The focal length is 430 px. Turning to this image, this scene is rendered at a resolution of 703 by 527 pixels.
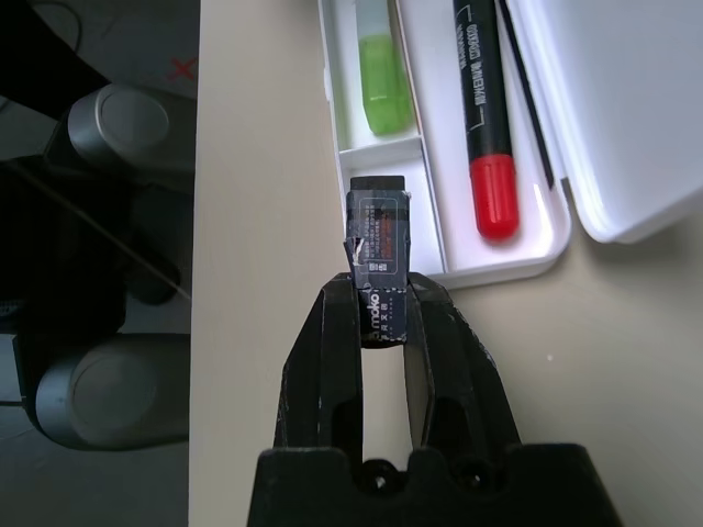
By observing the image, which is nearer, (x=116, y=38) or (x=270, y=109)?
(x=270, y=109)

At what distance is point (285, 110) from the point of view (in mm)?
211

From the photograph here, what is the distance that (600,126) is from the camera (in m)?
0.151

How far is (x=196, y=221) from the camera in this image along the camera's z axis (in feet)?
0.668

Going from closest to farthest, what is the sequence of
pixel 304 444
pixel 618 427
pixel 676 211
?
1. pixel 304 444
2. pixel 676 211
3. pixel 618 427

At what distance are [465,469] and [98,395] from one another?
0.332 meters

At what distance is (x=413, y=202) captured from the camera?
186mm

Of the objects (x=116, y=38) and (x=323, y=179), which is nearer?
(x=323, y=179)

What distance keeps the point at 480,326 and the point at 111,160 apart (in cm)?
34.2

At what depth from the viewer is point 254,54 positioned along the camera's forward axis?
0.223m

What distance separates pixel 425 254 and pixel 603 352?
0.076 metres

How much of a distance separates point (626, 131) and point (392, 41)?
0.332ft

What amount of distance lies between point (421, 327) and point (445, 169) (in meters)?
0.108

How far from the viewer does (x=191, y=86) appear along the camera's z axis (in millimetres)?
1169

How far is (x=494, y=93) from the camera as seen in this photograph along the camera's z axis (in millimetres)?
178

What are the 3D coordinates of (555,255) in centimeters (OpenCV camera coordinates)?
(8.0, -0.3, 16.3)

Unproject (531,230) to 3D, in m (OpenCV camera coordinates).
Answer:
(0.074, -0.013, 0.172)

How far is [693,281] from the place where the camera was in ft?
0.527

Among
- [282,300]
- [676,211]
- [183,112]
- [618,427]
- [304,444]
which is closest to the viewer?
[304,444]

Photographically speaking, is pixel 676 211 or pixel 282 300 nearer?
pixel 676 211

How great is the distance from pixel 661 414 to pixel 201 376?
17.6 cm

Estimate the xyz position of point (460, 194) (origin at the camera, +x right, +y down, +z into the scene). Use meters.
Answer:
(0.049, -0.028, 0.182)

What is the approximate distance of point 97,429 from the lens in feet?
1.034
